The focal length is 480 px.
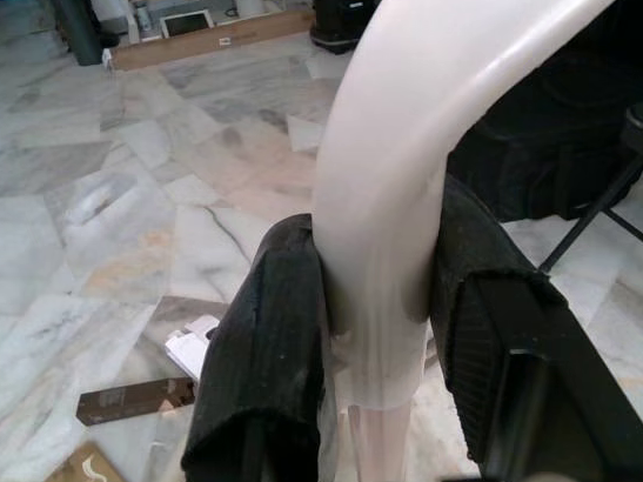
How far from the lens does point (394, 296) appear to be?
7.7 centimetres

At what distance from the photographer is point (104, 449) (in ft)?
2.735

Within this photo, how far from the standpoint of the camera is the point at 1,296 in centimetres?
112.3

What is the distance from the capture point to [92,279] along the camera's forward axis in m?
1.133

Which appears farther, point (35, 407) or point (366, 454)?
point (35, 407)

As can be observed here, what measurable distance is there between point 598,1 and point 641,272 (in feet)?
3.612

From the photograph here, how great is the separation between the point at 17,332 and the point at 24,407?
201mm

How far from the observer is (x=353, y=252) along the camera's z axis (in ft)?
0.230

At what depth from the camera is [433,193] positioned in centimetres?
6.6

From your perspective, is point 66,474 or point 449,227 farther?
point 66,474

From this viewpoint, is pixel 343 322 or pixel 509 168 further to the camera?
pixel 509 168

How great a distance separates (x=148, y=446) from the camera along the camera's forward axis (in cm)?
83.1

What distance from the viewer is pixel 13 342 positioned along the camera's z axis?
1020mm

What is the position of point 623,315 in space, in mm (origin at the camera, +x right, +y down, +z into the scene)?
(581, 143, 907)

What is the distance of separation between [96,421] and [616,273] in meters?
1.053

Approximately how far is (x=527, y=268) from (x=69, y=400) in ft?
3.371

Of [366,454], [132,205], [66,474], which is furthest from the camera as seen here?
[132,205]

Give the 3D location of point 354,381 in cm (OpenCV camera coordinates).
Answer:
(0.7, 2.8, 9.5)

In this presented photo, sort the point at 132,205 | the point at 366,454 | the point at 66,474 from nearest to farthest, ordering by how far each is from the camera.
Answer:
1. the point at 366,454
2. the point at 66,474
3. the point at 132,205

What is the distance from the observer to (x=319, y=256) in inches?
2.87

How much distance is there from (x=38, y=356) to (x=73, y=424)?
0.661 ft

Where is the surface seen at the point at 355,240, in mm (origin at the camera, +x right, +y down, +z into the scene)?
(5, 0, 69)

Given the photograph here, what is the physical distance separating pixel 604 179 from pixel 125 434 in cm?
112.8
